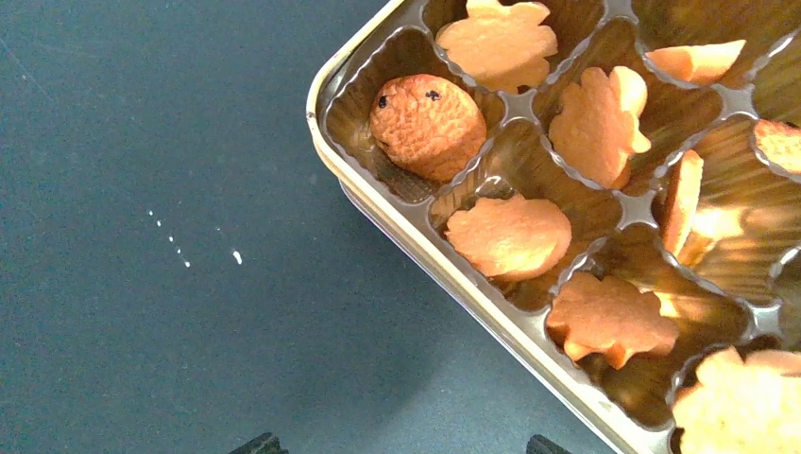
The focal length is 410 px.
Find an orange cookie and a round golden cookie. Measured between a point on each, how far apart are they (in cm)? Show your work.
Orange cookie: at (510, 235), depth ~ 12.9 cm
Round golden cookie: at (426, 118), depth ~ 13.2 cm
Gap in the image plane ~ 4.6 cm
Depth gap = 13.2 - 12.9 = 0.3 cm
Total distance = sqrt(gap in the image plane**2 + depth gap**2) = sqrt(4.6**2 + 0.3**2) = 4.6 cm
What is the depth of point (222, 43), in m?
0.18
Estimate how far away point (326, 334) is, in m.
0.16
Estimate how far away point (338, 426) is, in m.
0.15
